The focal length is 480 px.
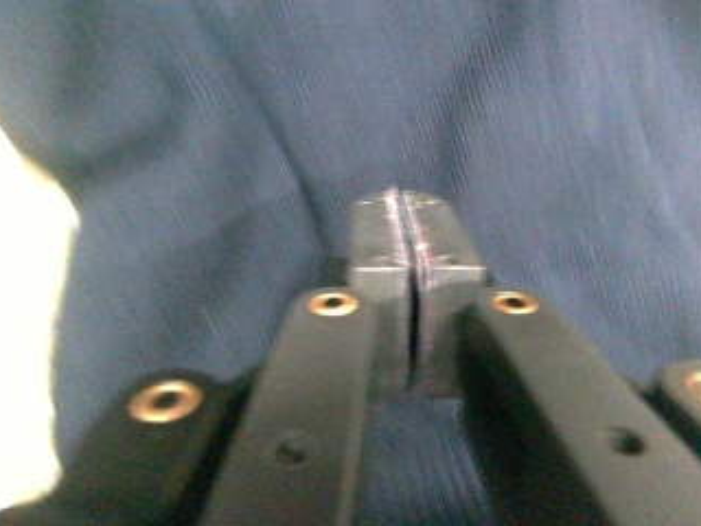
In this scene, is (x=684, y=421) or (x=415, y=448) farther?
(x=415, y=448)

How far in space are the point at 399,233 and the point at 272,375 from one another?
48mm

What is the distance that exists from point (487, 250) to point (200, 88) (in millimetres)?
103

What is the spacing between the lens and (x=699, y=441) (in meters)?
0.06

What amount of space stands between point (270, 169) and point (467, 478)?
0.11 m

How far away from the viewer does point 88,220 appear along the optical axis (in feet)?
0.48

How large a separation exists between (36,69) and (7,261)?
0.06m

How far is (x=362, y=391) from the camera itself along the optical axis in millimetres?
62

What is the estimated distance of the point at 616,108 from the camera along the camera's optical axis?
0.15 meters

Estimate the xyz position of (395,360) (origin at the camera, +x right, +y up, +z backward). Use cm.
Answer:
(0.9, -1.9, -9.4)

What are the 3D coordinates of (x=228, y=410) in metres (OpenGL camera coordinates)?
(-0.016, -0.020, -0.065)

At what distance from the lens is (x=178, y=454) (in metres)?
0.06

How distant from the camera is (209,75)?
0.15m

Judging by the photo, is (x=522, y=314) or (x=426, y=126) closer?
(x=522, y=314)

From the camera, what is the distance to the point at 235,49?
0.15 meters

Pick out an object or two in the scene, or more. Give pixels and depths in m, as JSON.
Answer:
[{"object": "dark ribbed garment", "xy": [434, 108], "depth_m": 0.151}]

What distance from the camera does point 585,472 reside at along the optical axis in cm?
4.8
